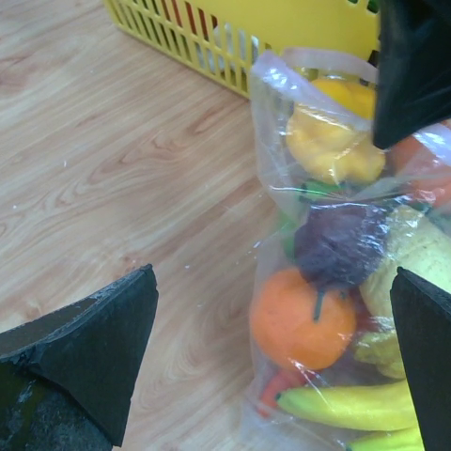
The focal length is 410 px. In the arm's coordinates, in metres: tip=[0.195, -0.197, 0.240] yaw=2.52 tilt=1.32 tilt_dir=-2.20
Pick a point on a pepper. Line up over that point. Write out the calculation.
Pepper: at (335, 152)
Going straight down, the gripper lands at: (264, 338)
Error right in the image ≈ 0.044 m
Error up in the image ≈ 0.112 m
Image right, in the arm's axes = (cos(yaw), sin(yaw)) = (cos(2.52), sin(2.52)) = (-0.813, 0.582)
Image up, in the arm's axes = (-sin(yaw), cos(yaw)) = (-0.582, -0.813)
Move = error right × image right + error up × image up = 0.044 × (-0.813, 0.582) + 0.112 × (-0.582, -0.813) = (-0.101, -0.065) m
Goal = tip + move = (0.195, -0.197) + (-0.101, -0.065) = (0.094, -0.262) m
Length of the move = √((-0.101)² + (-0.065)²) = 0.120 m
Lined up before the move (within 0.02 m)? 0.120 ≥ 0.02, so no
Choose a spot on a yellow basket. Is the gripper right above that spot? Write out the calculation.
Yellow basket: at (213, 33)
Going straight down, the gripper lands at: (264, 338)
Error right in the image ≈ -0.055 m
Error up in the image ≈ 0.289 m
Image right, in the arm's axes = (cos(yaw), sin(yaw)) = (cos(2.52), sin(2.52)) = (-0.813, 0.582)
Image up, in the arm's axes = (-sin(yaw), cos(yaw)) = (-0.582, -0.813)
Move = error right × image right + error up × image up = -0.055 × (-0.813, 0.582) + 0.289 × (-0.582, -0.813) = (-0.123, -0.267) m
Goal = tip + move = (0.195, -0.197) + (-0.123, -0.267) = (0.072, -0.464) m
Length of the move = √((-0.123)² + (-0.267)²) = 0.294 m
Lined up (within 0.02 m)? 0.294 ≥ 0.02, so no
